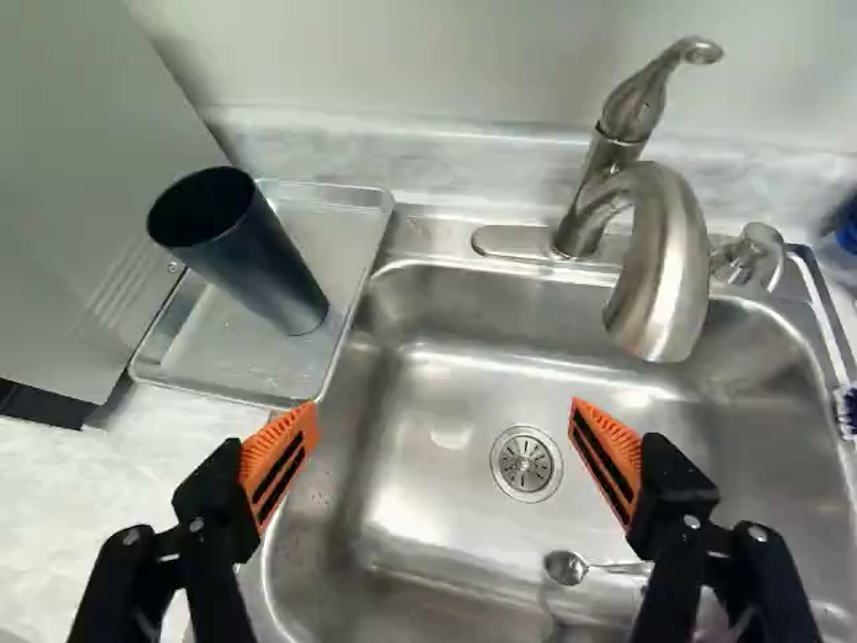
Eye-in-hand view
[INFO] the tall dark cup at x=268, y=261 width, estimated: 7.9 centimeters
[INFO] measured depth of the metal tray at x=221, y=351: 37.9 centimeters
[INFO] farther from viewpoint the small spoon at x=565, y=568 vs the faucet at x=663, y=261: the small spoon
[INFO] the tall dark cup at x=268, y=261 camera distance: 27.7 centimeters
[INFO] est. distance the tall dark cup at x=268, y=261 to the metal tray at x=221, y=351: 17.2 centimeters
